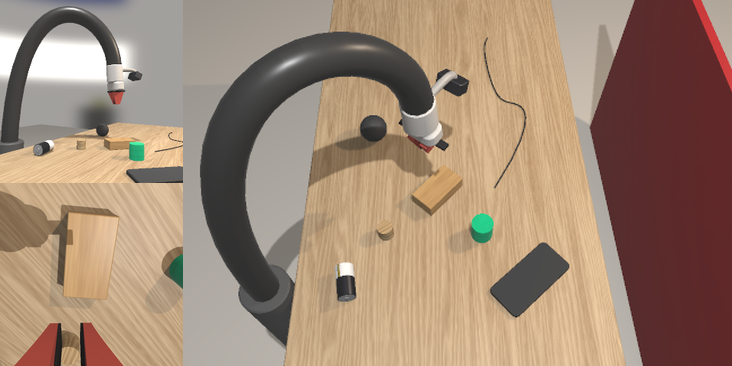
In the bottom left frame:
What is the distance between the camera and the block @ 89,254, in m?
About 0.216 metres.
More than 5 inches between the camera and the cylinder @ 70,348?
Yes.
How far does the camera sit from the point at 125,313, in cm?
About 27.9 centimetres.
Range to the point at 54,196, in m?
About 0.219 metres.
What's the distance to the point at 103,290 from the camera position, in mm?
About 233 millimetres.
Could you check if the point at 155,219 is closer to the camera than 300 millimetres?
Yes.
